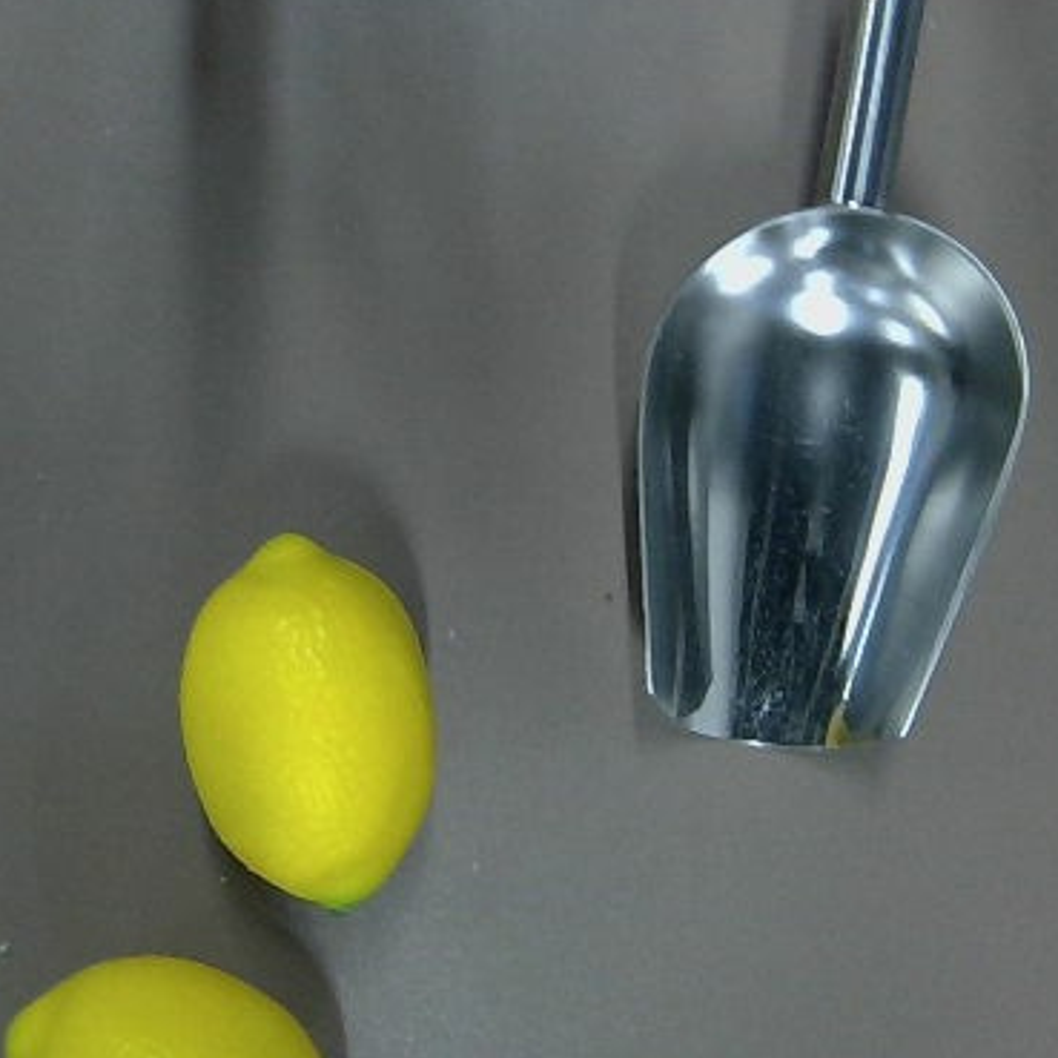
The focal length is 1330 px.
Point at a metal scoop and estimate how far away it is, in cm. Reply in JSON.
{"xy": [832, 402], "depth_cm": 34.5}
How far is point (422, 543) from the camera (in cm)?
37.7
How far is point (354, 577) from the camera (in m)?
0.339
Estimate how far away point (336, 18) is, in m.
0.389
